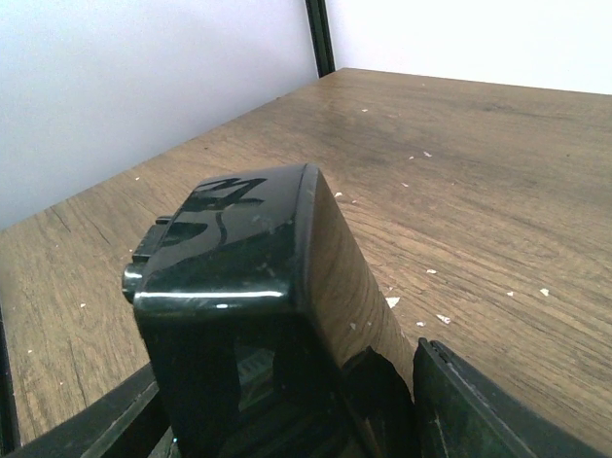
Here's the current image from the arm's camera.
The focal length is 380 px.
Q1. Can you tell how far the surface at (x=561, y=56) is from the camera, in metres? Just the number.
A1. 0.507

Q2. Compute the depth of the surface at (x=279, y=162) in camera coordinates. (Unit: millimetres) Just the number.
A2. 521

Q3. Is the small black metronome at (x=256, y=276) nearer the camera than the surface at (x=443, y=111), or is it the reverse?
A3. small black metronome at (x=256, y=276)

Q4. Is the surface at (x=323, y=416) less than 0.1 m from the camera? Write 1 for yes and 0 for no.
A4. 1

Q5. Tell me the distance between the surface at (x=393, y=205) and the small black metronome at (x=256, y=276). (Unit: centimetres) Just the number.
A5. 35.2

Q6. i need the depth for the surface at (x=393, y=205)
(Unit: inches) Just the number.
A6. 15.4

